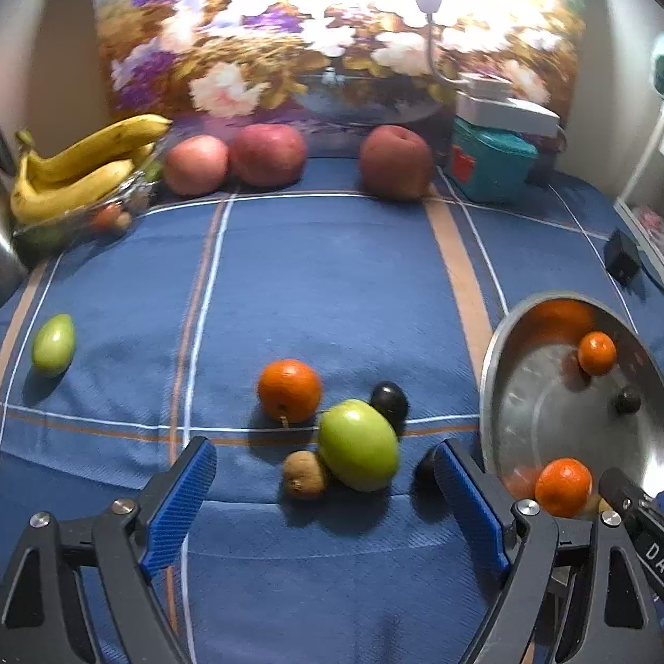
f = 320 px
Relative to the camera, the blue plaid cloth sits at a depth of 9.6 in.
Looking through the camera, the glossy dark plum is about 7.1 in away.
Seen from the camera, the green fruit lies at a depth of 6.0 in.
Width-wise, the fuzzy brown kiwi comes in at 0.9 in.
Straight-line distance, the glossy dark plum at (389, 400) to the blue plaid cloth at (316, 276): 4.5 in.
